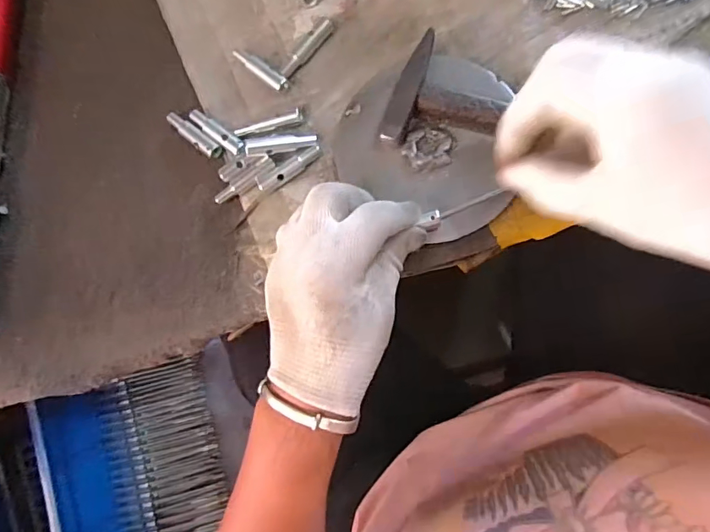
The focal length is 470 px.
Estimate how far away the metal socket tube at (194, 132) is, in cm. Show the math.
Edges: (168, 114), (219, 156)
Actual size ≈ 5.0 cm
Size in the image = √((219 − 168)² + (156 − 114)²) = 66 px
Distance = focal length × actual size / size in the image = 470 × 5.0 / 66 = 35.6 cm
